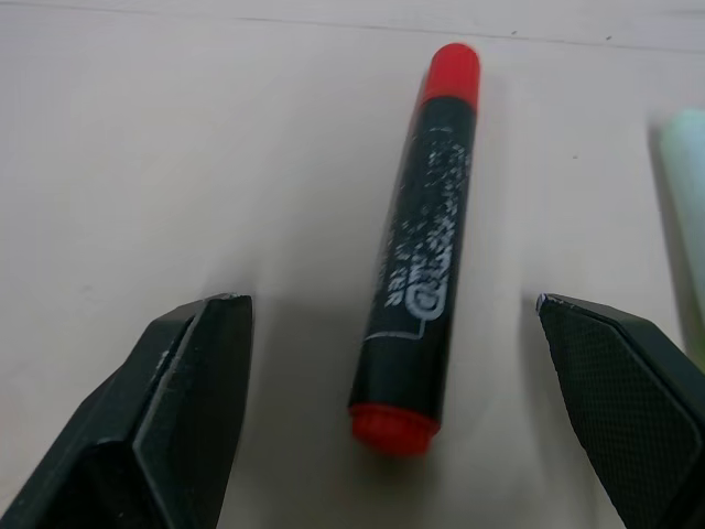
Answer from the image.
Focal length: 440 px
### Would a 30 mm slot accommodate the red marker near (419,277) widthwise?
Yep.

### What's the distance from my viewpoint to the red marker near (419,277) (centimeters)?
9.2 cm.

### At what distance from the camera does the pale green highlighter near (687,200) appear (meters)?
0.124 m.

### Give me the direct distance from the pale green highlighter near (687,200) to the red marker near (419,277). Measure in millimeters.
92 mm.

